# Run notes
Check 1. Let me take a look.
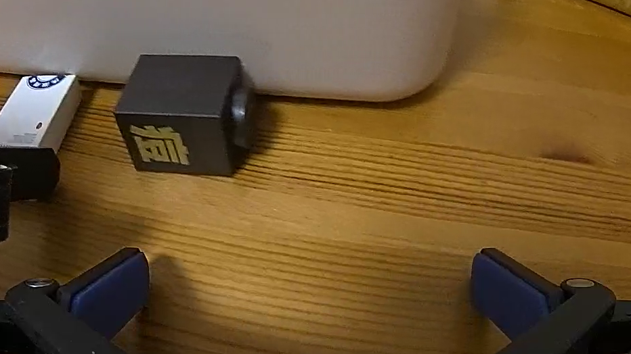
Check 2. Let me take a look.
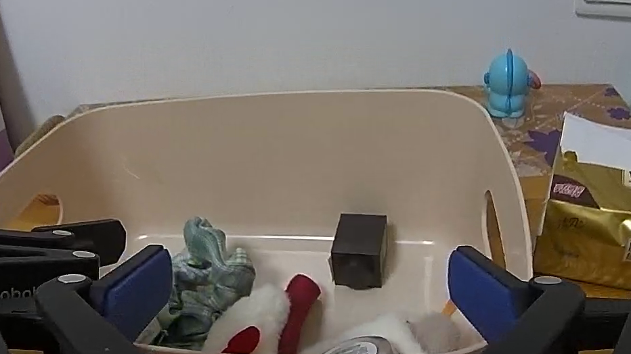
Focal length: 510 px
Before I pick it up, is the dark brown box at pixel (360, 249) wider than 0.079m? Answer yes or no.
No
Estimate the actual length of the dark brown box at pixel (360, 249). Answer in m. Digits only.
0.052
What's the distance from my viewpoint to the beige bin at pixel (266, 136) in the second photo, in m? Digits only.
0.347
